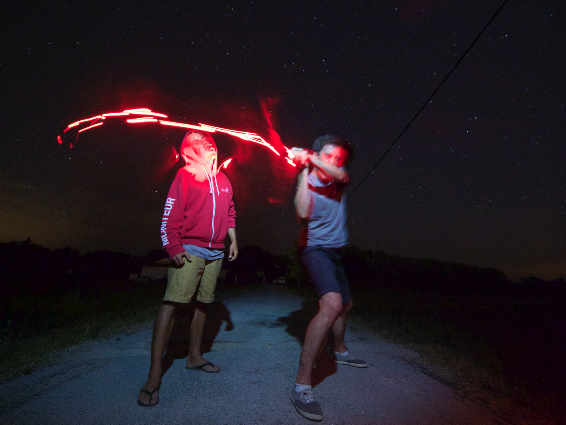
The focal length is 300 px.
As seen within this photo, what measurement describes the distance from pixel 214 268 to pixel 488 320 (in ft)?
45.0

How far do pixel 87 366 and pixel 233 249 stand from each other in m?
1.70

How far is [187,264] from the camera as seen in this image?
8.14ft

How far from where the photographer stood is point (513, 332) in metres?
9.35

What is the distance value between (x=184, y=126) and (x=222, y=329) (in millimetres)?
2970

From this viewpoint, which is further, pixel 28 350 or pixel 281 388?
pixel 28 350

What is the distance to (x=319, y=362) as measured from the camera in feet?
9.75

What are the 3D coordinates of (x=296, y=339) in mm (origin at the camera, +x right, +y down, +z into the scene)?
(179, 1705, 3991)

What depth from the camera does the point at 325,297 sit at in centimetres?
233

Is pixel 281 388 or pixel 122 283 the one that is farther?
pixel 122 283

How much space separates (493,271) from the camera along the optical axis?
68.7 metres

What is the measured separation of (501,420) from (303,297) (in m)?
12.7

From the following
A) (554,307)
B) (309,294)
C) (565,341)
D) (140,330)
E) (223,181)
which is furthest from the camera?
(554,307)

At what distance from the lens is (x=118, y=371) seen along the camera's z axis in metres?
2.67

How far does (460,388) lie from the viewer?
2.65 metres

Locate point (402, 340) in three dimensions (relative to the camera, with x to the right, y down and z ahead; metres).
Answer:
(1.82, 1.96, 4.48)

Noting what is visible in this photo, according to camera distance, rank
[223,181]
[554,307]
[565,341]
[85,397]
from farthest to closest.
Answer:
[554,307]
[565,341]
[223,181]
[85,397]

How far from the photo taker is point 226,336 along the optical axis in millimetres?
4065

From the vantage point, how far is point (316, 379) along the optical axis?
2553mm

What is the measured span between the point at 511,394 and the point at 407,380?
893 millimetres

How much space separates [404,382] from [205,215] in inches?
91.5

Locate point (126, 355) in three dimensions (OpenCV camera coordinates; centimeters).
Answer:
(-167, 152, 321)
